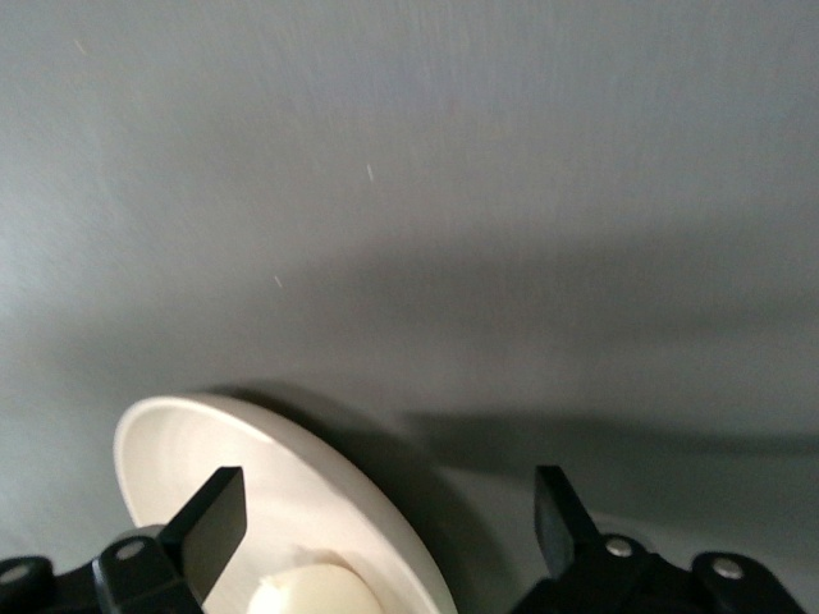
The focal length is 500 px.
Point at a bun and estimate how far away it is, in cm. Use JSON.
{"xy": [314, 595], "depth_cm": 20.4}
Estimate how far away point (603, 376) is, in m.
0.134
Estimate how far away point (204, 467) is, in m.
0.248
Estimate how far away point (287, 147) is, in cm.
15.2
